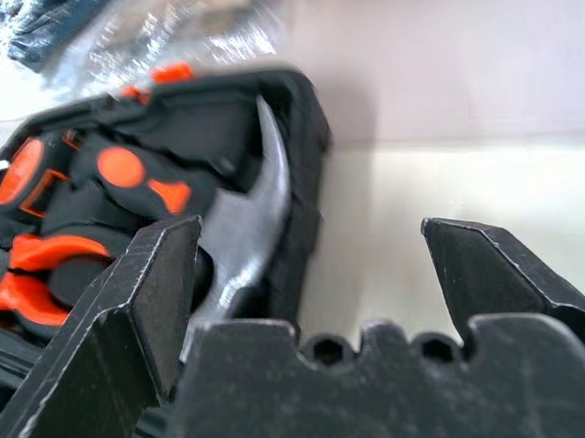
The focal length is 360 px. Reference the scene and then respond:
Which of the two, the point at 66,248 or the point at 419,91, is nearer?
the point at 419,91

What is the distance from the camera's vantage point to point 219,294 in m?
0.133

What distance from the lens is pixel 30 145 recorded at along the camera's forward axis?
23.5 cm

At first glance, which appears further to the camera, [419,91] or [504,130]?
[419,91]

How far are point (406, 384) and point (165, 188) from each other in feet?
0.475

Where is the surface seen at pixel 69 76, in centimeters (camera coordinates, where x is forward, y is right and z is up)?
(30.1, -18.4, 11.7)

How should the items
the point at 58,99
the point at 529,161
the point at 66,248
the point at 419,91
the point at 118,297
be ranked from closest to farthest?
the point at 118,297 < the point at 529,161 < the point at 419,91 < the point at 66,248 < the point at 58,99

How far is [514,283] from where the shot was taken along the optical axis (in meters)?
0.068

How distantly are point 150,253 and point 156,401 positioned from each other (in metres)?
0.028

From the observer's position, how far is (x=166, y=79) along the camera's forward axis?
0.202m

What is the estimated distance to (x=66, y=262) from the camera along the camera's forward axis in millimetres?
187

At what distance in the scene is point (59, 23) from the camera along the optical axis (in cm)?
28.7

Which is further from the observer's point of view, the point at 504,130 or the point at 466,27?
the point at 466,27

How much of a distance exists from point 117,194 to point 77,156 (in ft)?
0.194

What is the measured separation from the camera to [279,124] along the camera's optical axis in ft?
0.503

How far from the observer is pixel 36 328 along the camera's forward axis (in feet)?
0.550

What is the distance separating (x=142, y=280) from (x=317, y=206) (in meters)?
0.096

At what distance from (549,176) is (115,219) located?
182 millimetres

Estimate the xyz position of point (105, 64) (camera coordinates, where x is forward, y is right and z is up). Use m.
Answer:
(0.275, -0.141, 0.116)

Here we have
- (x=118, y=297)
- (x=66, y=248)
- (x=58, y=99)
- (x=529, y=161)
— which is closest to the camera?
(x=118, y=297)

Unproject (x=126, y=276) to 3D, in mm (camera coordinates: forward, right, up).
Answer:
(65, -29, -11)

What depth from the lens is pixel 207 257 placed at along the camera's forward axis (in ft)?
0.477

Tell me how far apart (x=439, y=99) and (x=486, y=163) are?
3.7cm
